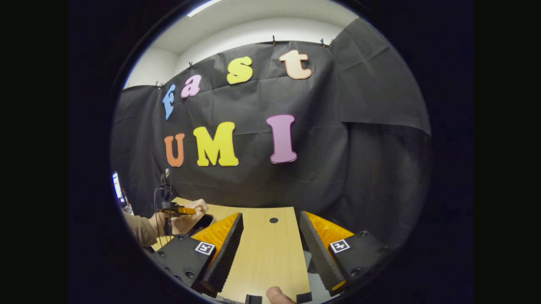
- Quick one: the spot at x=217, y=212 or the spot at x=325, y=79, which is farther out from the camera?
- The spot at x=217, y=212.
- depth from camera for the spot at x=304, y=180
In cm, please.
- 85.1 centimeters.
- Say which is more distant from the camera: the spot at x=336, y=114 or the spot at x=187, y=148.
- The spot at x=187, y=148.
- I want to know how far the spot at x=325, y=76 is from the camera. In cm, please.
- 66.7 centimeters.
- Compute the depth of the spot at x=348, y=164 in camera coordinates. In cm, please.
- 84.2 centimeters.
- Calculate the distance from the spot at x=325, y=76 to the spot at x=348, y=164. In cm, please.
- 68.6 centimeters.
